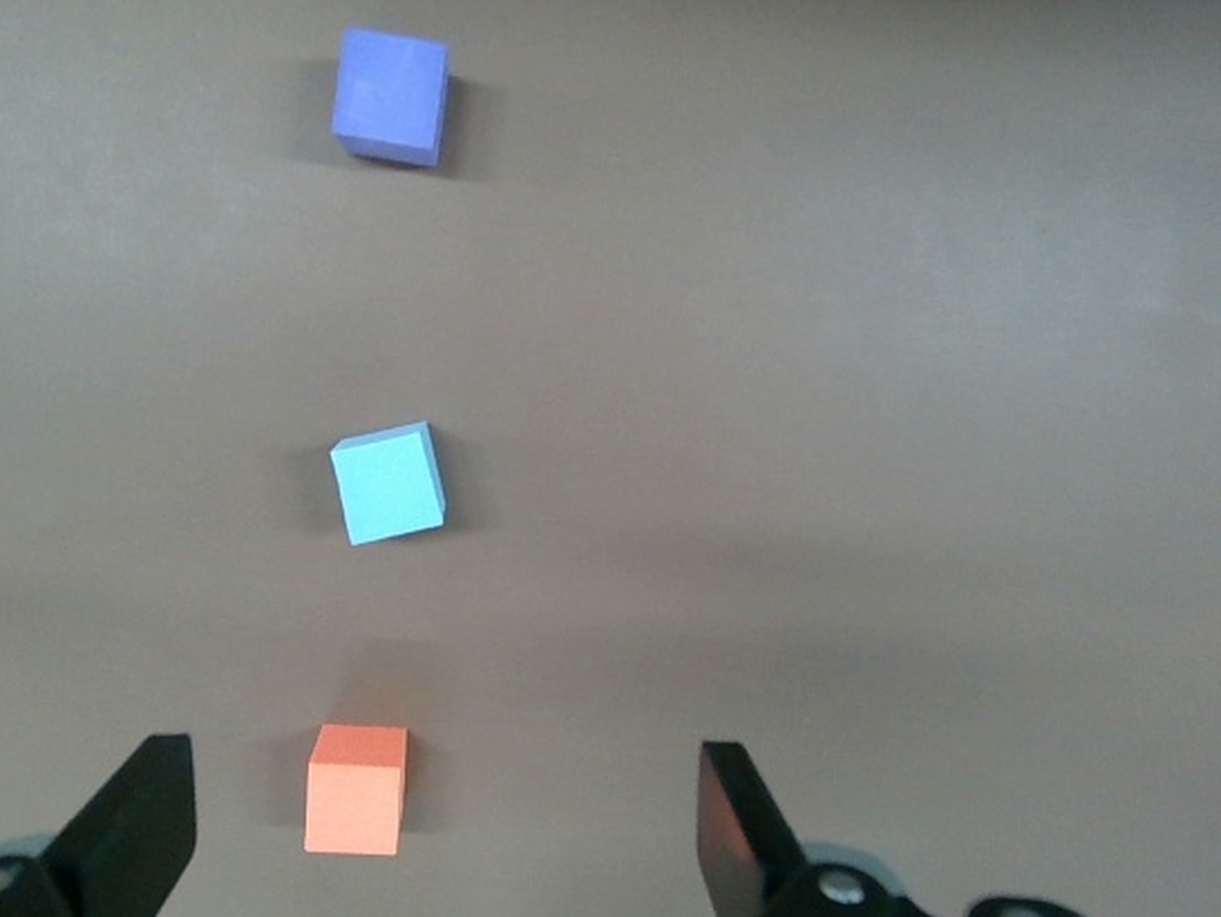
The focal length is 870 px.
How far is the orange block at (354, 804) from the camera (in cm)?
55.7
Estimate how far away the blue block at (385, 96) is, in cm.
50.5
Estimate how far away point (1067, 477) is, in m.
0.62
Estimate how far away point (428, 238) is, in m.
0.57
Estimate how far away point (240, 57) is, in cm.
55.2
